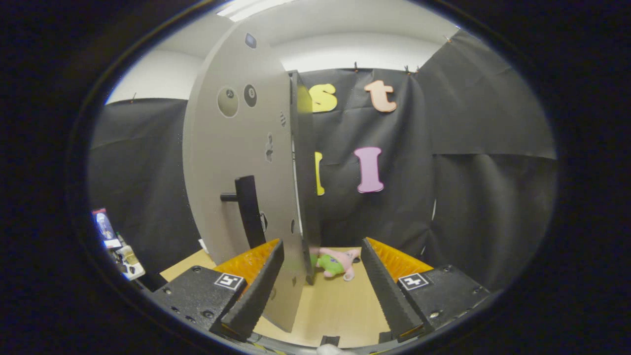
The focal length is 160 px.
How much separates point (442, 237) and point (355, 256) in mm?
575

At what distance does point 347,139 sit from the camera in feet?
3.153

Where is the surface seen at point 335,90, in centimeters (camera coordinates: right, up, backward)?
(10.6, 70.4, -93.2)

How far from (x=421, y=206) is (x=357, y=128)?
73.5 centimetres

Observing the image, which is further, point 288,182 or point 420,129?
point 420,129

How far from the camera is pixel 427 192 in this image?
35.06 inches

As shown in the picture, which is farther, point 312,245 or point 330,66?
point 330,66

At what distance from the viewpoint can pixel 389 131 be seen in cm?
91.0

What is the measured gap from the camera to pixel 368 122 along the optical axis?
0.927m

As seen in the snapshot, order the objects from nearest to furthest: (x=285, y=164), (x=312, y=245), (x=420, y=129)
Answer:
1. (x=285, y=164)
2. (x=312, y=245)
3. (x=420, y=129)

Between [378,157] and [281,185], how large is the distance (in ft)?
2.497

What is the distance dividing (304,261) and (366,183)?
645 mm

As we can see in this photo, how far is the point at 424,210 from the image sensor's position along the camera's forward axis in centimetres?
90.5

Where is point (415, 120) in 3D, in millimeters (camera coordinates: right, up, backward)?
(652, 463, -865)

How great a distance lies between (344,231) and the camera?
103.6cm

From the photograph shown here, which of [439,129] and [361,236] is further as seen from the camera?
[361,236]

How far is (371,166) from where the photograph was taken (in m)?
0.939

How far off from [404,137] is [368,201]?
54.3 centimetres

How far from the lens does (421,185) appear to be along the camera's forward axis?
2.958 feet

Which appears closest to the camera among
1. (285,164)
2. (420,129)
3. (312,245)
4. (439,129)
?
(285,164)

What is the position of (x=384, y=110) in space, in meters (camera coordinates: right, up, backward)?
(0.425, 0.526, -0.898)

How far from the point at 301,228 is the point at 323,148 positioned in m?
0.652

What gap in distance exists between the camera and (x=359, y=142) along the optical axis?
95.1 centimetres
